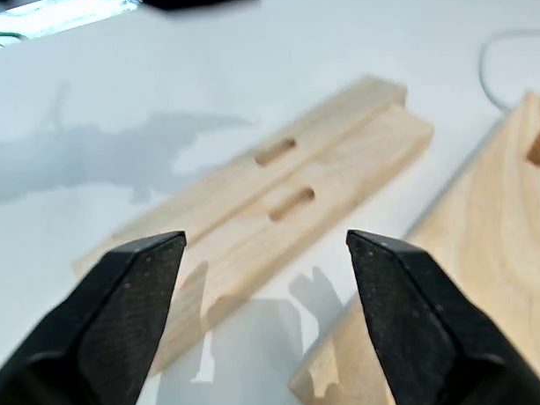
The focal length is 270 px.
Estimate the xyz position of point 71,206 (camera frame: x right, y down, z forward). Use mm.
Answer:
(-141, 3, 189)

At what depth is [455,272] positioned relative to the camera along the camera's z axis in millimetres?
115

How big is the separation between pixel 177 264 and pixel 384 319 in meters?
0.070

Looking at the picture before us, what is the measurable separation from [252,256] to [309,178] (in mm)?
58

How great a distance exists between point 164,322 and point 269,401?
0.065 metres

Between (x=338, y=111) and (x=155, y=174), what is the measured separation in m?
0.141

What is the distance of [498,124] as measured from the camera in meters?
0.202

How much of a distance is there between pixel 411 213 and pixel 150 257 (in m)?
0.148

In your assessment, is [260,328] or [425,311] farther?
[260,328]

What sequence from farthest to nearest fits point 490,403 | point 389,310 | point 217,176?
point 217,176 → point 389,310 → point 490,403

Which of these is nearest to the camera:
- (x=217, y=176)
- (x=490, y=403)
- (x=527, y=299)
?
(x=490, y=403)

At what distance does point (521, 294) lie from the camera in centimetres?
10.7

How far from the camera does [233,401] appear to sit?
0.113m

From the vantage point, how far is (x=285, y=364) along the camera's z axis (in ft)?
0.390

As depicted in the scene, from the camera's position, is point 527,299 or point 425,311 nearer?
point 425,311

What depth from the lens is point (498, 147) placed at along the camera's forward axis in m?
0.156

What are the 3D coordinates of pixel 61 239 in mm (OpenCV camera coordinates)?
(-136, 24, 171)

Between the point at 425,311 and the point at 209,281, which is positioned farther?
the point at 209,281

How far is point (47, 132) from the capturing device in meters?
0.243

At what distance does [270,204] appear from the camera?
150mm

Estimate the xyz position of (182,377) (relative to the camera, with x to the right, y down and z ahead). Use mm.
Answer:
(-41, 82, 119)

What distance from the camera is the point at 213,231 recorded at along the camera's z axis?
0.470 ft
